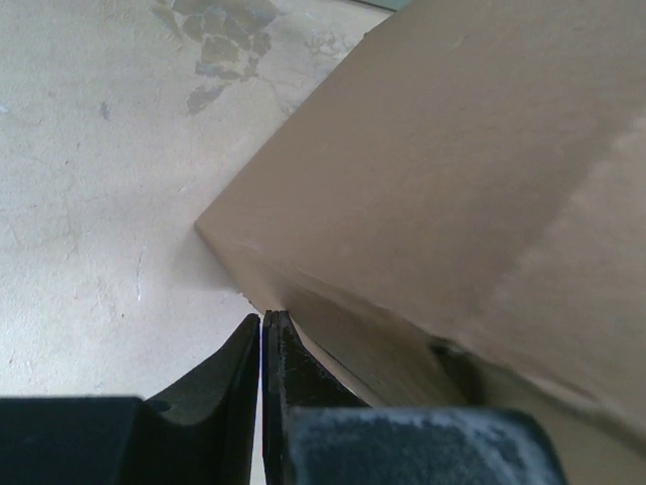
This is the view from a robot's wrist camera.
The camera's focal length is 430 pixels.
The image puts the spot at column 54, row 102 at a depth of 232 mm.
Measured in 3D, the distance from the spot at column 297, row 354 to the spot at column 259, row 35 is 282 mm.
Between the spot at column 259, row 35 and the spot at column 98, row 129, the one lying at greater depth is the spot at column 259, row 35.
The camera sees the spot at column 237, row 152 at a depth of 299 mm.
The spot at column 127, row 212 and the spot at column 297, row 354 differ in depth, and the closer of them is the spot at column 297, row 354.
